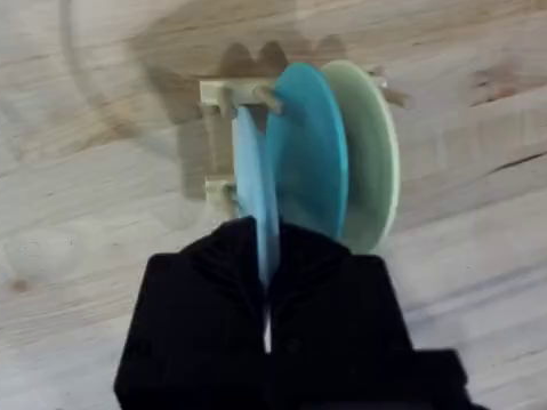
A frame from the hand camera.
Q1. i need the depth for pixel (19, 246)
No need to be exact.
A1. 29 centimeters

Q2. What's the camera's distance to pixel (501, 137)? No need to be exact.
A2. 34 centimeters

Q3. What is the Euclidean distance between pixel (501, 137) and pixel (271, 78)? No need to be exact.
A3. 19 centimeters

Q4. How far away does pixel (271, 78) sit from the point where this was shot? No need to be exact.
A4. 28 centimeters

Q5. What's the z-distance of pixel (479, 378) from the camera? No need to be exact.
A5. 45 centimeters

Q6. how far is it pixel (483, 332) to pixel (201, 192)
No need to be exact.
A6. 32 centimeters

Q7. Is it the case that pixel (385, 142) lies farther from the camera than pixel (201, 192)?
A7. No

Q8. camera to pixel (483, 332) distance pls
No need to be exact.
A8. 42 centimeters

